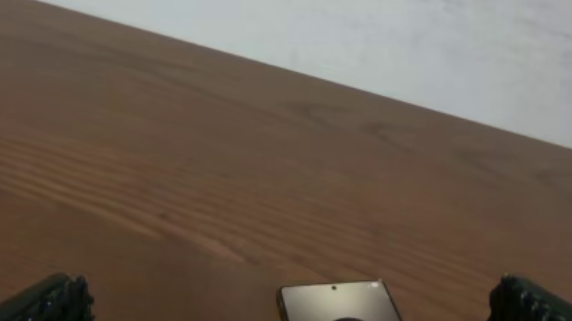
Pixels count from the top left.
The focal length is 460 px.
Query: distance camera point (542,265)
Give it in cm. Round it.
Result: 40
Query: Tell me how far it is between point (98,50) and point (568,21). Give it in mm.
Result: 559
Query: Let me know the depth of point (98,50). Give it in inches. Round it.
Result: 21
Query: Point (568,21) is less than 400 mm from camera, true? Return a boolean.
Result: False
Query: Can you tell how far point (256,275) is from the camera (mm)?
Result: 319
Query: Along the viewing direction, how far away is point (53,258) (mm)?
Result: 292
